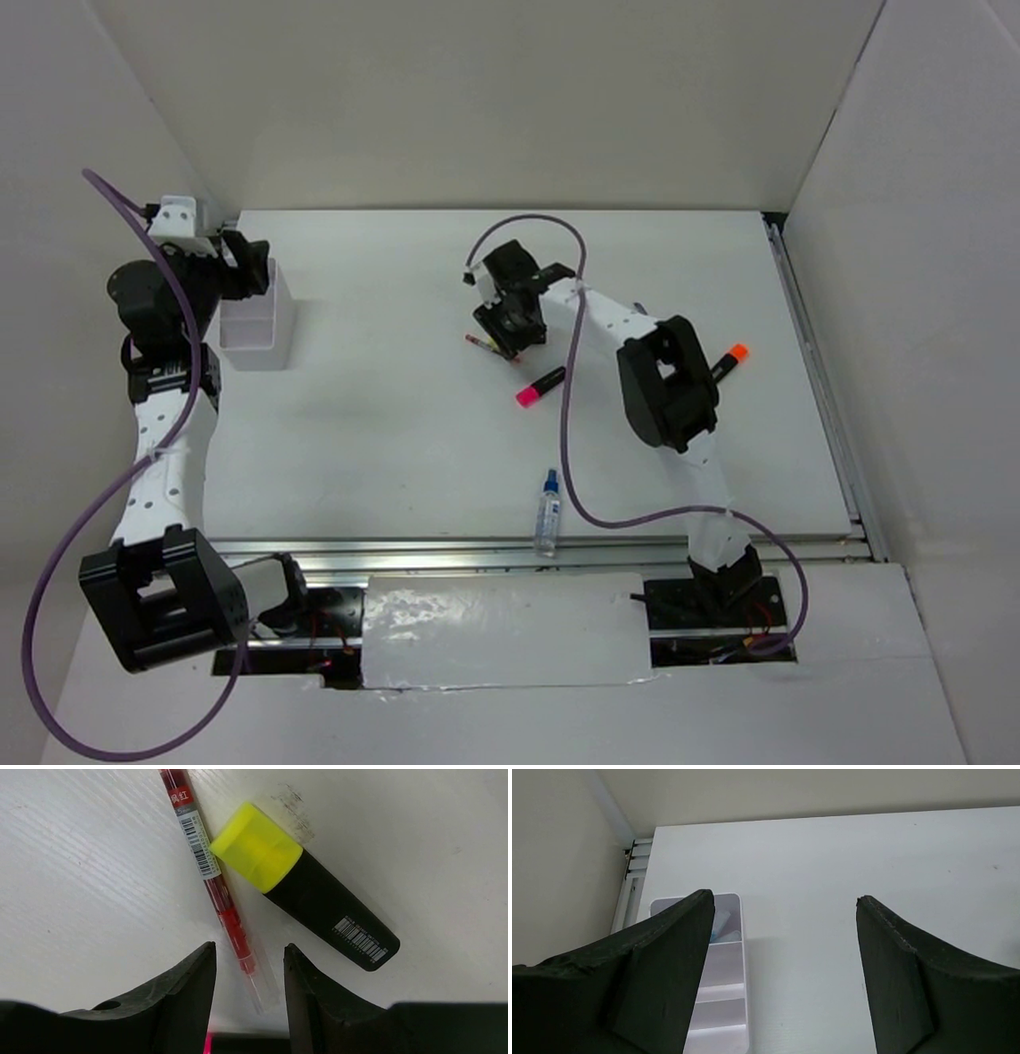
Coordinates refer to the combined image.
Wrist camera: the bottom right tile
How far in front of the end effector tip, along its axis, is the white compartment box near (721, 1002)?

2.9 cm

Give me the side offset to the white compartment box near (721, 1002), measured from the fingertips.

Left 6.9 cm

